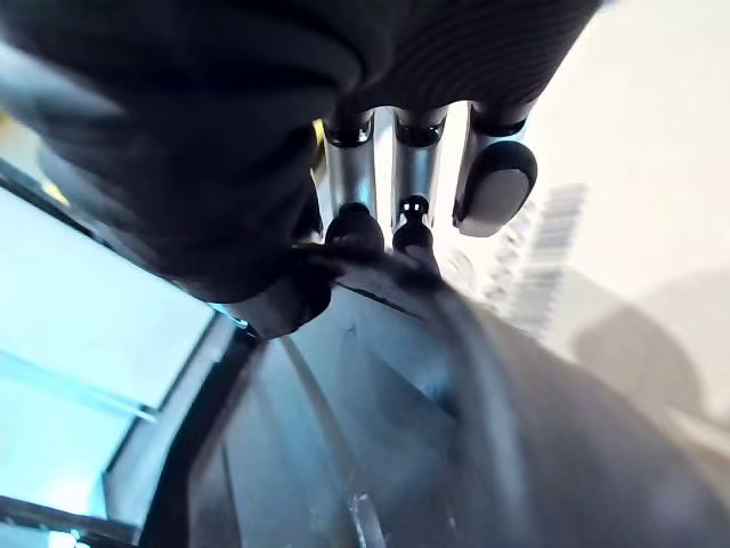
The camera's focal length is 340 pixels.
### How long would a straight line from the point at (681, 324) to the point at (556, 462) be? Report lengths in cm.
That's roughly 7.4 centimeters.

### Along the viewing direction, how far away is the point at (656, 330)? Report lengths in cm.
It's roughly 12.8 centimeters from the lens.

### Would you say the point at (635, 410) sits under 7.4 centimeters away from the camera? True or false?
False.

